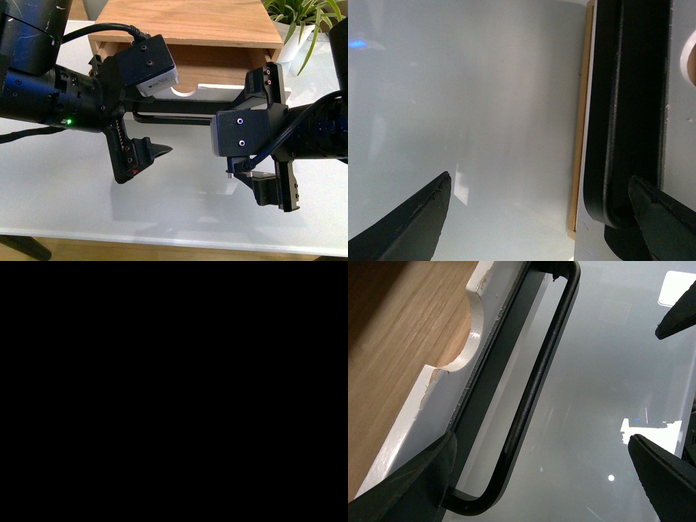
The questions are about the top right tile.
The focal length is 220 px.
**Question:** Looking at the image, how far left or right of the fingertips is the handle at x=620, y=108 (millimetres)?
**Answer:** right: 39

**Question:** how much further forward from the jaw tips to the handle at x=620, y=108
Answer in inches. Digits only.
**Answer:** 0.8

